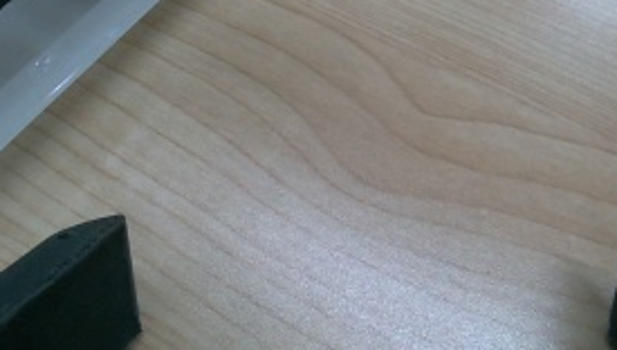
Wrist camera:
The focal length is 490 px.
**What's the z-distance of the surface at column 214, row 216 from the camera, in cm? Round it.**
14

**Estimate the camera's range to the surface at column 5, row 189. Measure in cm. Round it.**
14

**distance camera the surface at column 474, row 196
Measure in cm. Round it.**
13

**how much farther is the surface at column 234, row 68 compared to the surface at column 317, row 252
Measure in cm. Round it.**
3

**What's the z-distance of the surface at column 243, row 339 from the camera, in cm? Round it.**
12

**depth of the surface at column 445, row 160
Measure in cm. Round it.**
14

